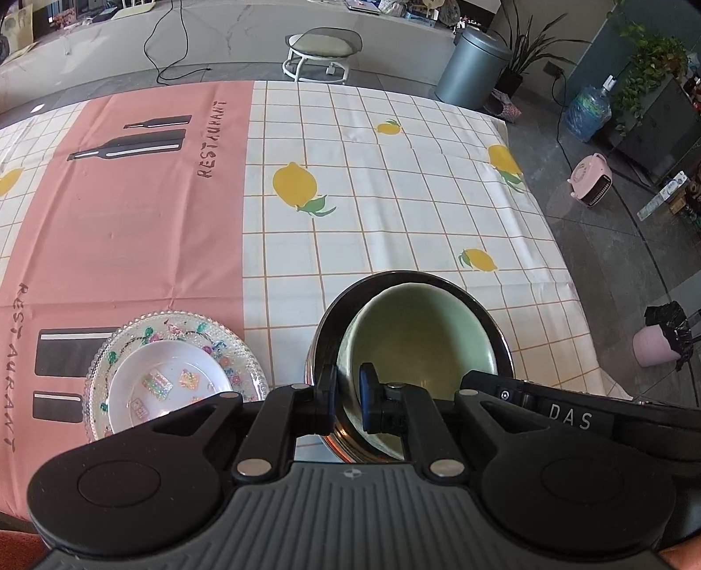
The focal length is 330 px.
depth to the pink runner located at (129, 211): 26.9 cm.
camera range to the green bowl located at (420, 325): 18.9 cm.
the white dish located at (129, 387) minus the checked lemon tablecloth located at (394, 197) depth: -16.5 cm.
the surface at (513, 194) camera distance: 41.8 cm.
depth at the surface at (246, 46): 106.8 cm.
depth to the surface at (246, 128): 35.7 cm.
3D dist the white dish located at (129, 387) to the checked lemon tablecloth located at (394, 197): 31.4 cm.
